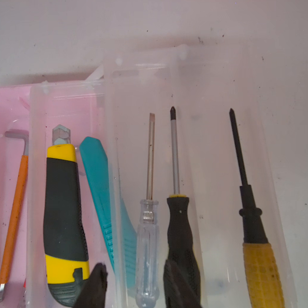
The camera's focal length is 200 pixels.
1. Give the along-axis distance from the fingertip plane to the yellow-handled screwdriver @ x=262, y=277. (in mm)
The remaining forward travel before the fingers are even with the yellow-handled screwdriver @ x=262, y=277 is 30 mm.
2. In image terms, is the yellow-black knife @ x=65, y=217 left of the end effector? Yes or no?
Yes
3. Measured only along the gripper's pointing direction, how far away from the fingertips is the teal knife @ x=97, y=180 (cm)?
The approach-axis offset between the TCP and the teal knife @ x=97, y=180 is 11.0 cm.
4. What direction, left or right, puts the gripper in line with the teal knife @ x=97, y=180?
The teal knife @ x=97, y=180 lies to the gripper's left.
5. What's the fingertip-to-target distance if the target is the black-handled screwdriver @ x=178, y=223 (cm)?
The black-handled screwdriver @ x=178, y=223 is located 7.0 cm from the end effector's fingertips.
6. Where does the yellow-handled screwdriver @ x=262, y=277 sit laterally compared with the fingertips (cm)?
The horizontal offset in the image from the tool tip to the yellow-handled screwdriver @ x=262, y=277 is 9.6 cm to the right.
